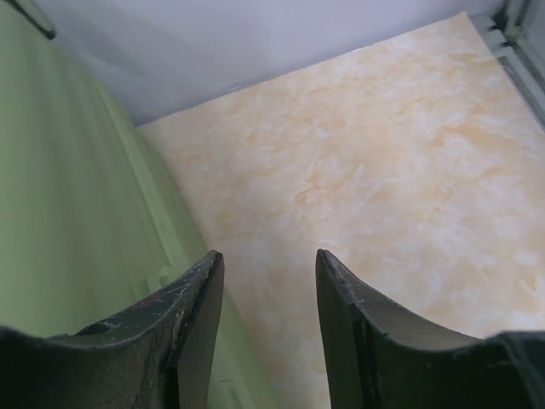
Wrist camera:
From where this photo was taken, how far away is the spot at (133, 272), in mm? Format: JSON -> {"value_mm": 234}
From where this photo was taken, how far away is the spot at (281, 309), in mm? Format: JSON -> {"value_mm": 344}
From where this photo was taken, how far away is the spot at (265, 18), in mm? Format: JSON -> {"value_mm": 396}
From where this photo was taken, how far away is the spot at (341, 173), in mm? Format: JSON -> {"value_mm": 384}
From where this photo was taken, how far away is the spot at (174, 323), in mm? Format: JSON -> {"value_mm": 80}
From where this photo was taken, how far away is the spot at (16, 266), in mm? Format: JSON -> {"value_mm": 165}
